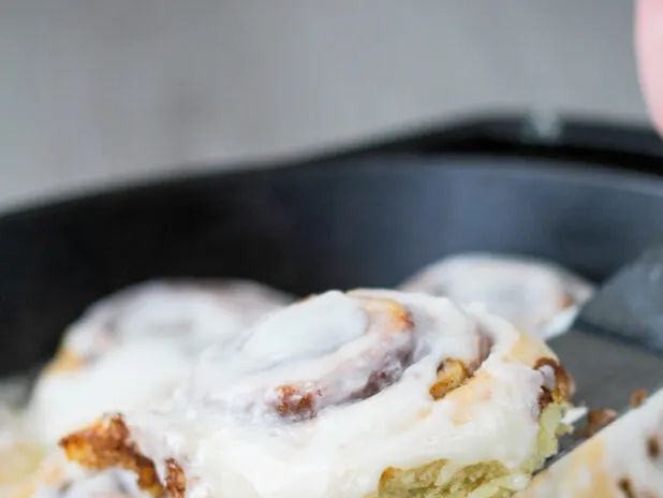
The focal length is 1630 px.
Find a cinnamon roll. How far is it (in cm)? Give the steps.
Position in the image: (358, 445)
Endpoints: (62, 441), (556, 445)
Span in the image = sqrt((556 - 62)**2 + (445 - 441)**2) = 494 px
Real span ~ 8.8 cm
Distance = focal length * real span / span in the image = 1630 * 8.8 / 494 = 29.0 cm
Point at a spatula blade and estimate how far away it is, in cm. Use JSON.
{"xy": [639, 330], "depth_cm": 33.8}
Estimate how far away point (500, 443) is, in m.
0.28
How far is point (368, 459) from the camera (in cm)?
28.1
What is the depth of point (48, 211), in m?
0.43
